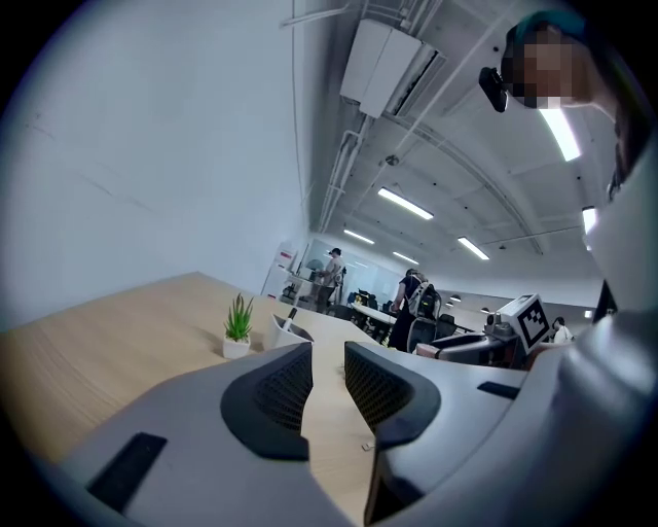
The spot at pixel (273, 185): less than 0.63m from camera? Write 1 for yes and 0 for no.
0
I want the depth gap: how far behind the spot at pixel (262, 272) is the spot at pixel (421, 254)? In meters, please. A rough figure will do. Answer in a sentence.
How much farther the spot at pixel (421, 254) is than the spot at pixel (262, 272) from the camera: 2.9m.
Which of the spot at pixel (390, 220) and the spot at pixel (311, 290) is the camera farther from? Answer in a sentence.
As for the spot at pixel (390, 220) and the spot at pixel (311, 290), the farther away is the spot at pixel (390, 220).
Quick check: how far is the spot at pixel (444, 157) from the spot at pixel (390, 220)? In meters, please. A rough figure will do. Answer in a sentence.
The 3D distance between the spot at pixel (444, 157) and the spot at pixel (390, 220) comes to 3.1m.
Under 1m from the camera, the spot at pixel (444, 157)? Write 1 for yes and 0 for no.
0
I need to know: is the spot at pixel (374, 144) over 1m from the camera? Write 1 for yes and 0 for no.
1
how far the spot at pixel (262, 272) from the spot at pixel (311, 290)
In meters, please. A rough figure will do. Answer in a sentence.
A straight line from the spot at pixel (262, 272) to the spot at pixel (311, 290) would be 1.6m long.
